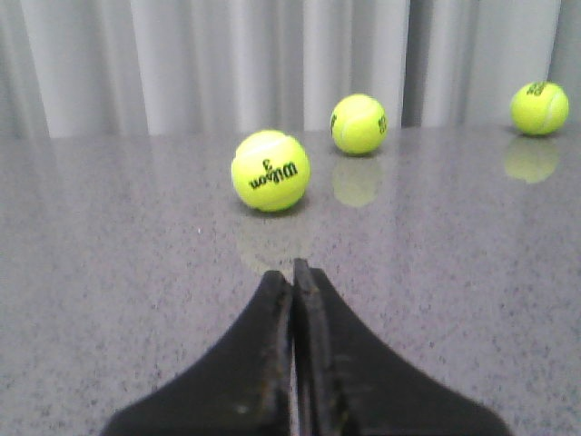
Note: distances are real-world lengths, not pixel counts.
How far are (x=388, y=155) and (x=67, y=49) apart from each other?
1.523ft

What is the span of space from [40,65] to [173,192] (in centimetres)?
32.9

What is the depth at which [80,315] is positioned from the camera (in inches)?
10.67

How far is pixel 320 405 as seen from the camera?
7.7 centimetres

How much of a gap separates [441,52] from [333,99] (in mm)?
162

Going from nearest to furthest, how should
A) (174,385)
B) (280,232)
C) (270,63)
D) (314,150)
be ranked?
(174,385) < (280,232) < (314,150) < (270,63)

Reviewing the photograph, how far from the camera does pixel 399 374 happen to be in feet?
0.232

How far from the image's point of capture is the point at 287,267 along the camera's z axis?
12.31 inches

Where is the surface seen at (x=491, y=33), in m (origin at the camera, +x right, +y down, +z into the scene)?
(0.285, -0.234, 0.639)

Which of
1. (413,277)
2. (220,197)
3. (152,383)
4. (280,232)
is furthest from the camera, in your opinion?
(220,197)

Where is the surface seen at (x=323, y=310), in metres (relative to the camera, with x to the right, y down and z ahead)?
(0.007, 0.024, 0.095)

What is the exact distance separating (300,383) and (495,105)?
2.180 feet

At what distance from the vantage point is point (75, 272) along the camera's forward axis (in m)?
0.317

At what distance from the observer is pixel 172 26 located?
617 millimetres

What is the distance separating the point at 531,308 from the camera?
0.854 feet

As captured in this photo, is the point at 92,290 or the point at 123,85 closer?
the point at 92,290

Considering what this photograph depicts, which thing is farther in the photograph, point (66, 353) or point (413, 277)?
point (413, 277)

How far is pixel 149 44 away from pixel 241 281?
0.446 m

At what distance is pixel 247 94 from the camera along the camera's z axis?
25.38 inches

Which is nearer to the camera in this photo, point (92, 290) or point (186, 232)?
point (92, 290)

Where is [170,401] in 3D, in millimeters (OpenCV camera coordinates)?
(-17, 28, 62)

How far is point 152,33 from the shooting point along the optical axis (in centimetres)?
61.2

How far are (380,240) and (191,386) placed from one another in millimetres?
290
